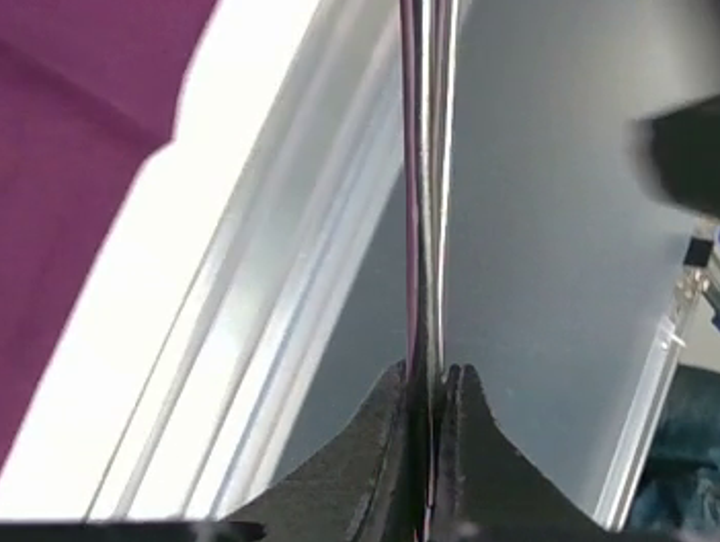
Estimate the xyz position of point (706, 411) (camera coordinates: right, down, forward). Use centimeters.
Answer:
(42.0, 17.1, 93.1)

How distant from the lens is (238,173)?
35.9cm

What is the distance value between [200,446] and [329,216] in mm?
123

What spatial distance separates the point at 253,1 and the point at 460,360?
25.9cm

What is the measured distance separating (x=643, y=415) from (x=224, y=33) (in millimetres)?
559

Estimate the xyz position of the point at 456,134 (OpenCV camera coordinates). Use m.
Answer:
(0.056, -0.079, 0.465)

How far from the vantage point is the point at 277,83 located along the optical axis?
36.4 centimetres

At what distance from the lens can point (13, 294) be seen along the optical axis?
0.298 m

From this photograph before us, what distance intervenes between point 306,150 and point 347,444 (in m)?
0.292

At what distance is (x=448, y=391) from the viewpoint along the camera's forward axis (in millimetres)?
124

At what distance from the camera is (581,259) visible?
60.4cm

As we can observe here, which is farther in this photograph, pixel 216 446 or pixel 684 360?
pixel 684 360

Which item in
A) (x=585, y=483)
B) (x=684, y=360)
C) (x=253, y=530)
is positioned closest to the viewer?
(x=253, y=530)

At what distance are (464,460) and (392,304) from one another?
355mm

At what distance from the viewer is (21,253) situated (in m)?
0.297

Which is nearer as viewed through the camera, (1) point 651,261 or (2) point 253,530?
(2) point 253,530

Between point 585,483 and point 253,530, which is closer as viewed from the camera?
point 253,530

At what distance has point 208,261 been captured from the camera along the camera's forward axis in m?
0.356

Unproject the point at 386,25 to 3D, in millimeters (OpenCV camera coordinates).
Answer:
(14, -122, 407)

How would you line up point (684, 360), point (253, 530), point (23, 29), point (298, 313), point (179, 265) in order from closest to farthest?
point (253, 530), point (23, 29), point (179, 265), point (298, 313), point (684, 360)

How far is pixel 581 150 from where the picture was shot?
573mm

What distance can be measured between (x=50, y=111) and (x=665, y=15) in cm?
51.4

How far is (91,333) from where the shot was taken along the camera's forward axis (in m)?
0.322
